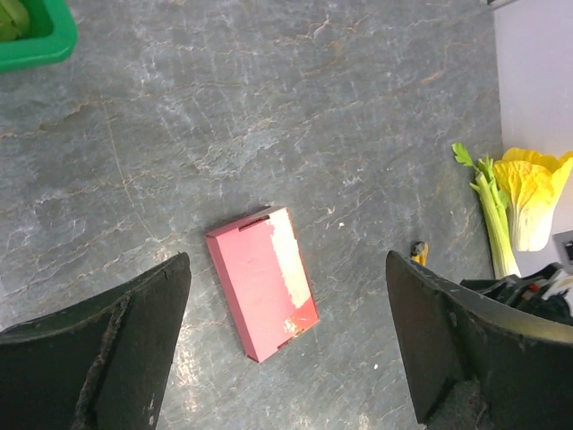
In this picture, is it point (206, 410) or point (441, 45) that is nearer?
point (206, 410)

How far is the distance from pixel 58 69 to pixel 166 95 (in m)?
0.078

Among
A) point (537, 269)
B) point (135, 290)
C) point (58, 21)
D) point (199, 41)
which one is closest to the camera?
point (135, 290)

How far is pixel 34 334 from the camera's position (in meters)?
0.065

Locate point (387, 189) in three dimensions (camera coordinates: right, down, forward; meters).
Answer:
(0.131, -0.036, 0.483)

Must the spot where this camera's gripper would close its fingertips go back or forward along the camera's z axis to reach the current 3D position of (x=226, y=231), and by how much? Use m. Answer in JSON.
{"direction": "forward", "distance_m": 0.159}

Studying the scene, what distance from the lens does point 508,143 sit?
0.735 meters

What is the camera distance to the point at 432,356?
10.0 centimetres

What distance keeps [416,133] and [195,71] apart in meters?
0.348

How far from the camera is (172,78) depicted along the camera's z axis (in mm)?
300

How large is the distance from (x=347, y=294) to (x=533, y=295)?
0.194m

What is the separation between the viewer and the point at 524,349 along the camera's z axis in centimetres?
6.1

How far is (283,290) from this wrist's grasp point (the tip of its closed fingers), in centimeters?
19.9

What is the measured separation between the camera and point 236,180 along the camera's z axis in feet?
1.112

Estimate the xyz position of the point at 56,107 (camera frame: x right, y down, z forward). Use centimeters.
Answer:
(-16.9, -7.7, 24.9)

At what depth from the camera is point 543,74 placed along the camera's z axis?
68.1 cm

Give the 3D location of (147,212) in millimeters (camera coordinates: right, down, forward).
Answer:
(-119, -3, 288)

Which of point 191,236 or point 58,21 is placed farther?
point 191,236

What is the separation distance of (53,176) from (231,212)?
0.475 feet

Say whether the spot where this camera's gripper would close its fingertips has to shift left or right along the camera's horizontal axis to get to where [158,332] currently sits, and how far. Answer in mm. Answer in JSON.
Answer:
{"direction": "left", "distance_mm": 40}

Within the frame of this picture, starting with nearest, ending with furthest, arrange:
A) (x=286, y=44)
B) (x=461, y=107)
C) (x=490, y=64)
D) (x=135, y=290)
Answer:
(x=135, y=290) → (x=286, y=44) → (x=461, y=107) → (x=490, y=64)

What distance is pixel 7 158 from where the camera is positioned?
232 mm

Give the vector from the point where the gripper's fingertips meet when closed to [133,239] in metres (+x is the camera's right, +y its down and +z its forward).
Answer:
(-0.125, 0.000, 0.133)

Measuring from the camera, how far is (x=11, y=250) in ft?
0.767

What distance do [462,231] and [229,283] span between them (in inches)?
18.45

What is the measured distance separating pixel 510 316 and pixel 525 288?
1.058 feet

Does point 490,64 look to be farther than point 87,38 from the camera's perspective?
Yes
